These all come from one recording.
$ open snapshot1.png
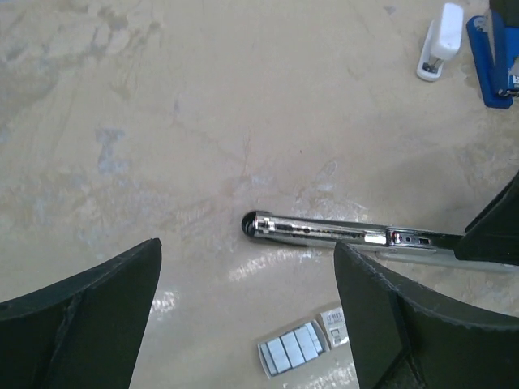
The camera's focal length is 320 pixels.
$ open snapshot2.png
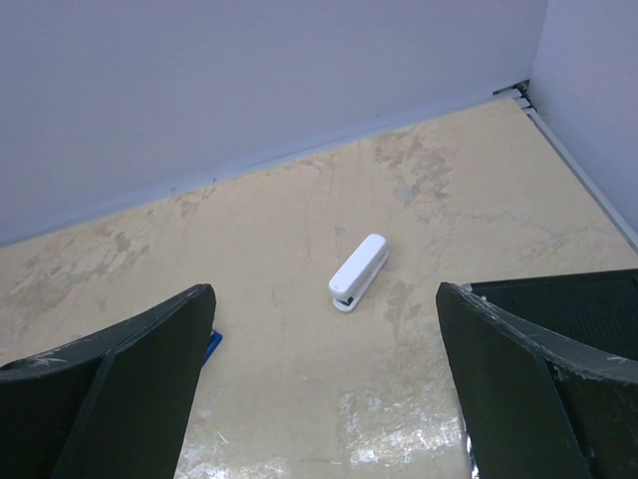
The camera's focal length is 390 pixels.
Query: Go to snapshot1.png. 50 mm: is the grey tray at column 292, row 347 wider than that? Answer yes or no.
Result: No.
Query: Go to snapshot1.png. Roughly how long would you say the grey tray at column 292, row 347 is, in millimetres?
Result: close to 61 mm
